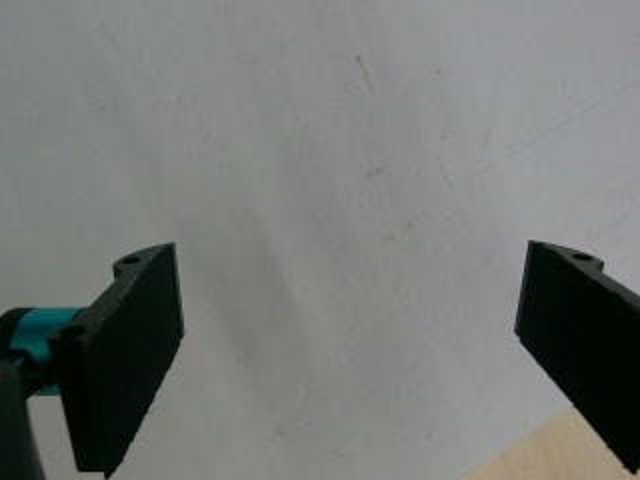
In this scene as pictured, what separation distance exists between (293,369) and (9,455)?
0.459ft

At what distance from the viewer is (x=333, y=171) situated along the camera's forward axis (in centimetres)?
17.5

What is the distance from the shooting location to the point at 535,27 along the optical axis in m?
0.191

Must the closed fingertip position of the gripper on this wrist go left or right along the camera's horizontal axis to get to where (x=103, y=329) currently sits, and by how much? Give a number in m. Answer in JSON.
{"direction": "left", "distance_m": 0.037}

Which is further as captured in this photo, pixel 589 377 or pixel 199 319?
pixel 199 319

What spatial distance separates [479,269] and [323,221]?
0.075 meters

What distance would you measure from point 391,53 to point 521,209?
8.9 cm

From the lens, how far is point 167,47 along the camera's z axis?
0.512ft

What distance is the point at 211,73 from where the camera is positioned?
0.161m

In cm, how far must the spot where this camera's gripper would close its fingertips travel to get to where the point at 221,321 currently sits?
7.5

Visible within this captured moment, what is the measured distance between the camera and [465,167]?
18.9cm

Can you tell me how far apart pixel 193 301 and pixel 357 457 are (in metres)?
0.099

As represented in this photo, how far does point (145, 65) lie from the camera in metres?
0.155

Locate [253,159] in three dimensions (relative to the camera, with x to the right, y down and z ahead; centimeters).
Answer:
(-2.6, -3.1, 16.7)

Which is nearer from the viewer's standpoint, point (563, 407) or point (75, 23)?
point (75, 23)

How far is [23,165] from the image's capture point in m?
0.148

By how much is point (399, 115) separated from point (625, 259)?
0.133 metres

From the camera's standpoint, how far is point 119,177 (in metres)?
0.156

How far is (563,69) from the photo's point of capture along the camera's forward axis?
19.6 centimetres

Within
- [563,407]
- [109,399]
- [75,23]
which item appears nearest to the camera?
[109,399]

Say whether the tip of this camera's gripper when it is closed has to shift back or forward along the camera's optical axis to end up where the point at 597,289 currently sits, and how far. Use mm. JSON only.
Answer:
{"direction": "back", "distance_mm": 32}

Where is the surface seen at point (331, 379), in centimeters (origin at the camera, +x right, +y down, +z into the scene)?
(0.4, 5.8, 18.3)

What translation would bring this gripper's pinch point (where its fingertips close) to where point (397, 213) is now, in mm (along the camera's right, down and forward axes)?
(28, -20, 71)

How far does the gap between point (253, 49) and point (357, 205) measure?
7.2cm

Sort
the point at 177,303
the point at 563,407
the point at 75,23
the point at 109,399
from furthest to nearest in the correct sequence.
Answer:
the point at 563,407, the point at 75,23, the point at 177,303, the point at 109,399

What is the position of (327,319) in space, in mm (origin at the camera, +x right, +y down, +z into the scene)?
(3, 33, 180)

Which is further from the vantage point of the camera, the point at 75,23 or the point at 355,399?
the point at 355,399
